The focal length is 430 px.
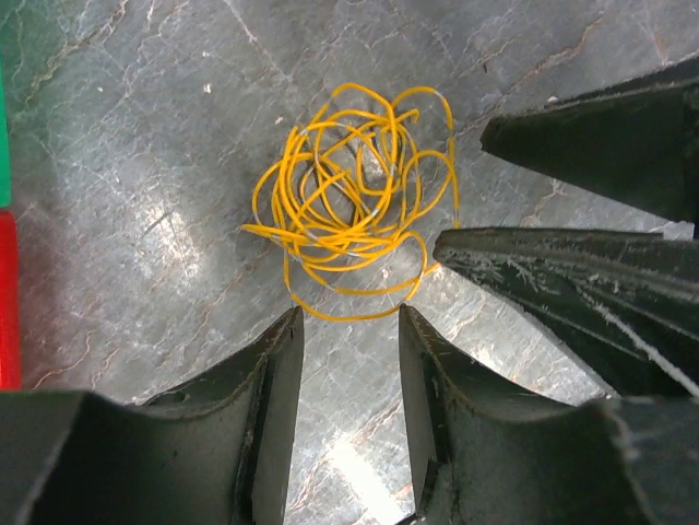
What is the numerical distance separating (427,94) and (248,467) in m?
0.14

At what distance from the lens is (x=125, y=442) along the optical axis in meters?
0.04

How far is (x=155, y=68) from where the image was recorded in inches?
5.55

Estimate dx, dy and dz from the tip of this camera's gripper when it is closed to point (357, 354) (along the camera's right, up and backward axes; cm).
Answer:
(0.3, -2.0, -3.7)

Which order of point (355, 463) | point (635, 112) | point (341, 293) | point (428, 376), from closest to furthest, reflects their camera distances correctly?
point (428, 376) < point (635, 112) < point (341, 293) < point (355, 463)

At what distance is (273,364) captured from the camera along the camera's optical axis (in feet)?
0.31

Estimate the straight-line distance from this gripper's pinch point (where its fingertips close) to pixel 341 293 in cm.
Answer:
2.9

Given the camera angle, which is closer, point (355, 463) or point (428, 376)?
point (428, 376)

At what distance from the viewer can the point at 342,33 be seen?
15.1cm

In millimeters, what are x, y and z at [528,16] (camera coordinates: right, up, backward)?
(66, 95, -163)

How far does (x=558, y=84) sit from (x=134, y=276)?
18.2cm

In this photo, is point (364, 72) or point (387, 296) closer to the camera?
point (364, 72)

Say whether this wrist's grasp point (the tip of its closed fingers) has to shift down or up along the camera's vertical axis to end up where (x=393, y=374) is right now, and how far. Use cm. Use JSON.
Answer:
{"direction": "down", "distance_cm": 3.1}

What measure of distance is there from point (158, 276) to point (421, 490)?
0.383ft

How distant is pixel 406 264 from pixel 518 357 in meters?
0.08

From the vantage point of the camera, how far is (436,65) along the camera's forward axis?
16.1 cm

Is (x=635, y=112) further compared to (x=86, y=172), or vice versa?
(x=86, y=172)

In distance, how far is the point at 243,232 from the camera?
162 mm

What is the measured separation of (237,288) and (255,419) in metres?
0.10

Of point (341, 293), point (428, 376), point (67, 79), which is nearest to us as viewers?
point (428, 376)

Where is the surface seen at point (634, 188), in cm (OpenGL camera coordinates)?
(8.9, 2.4, -13.6)

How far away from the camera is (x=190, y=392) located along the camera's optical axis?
7.8cm

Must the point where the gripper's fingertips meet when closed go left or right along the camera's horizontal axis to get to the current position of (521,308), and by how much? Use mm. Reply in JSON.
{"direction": "right", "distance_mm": 51}

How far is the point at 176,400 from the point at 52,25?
0.13m

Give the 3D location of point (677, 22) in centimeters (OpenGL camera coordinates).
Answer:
(13.4, 10.1, -17.7)

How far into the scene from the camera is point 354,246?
0.561 feet

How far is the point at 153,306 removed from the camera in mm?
162
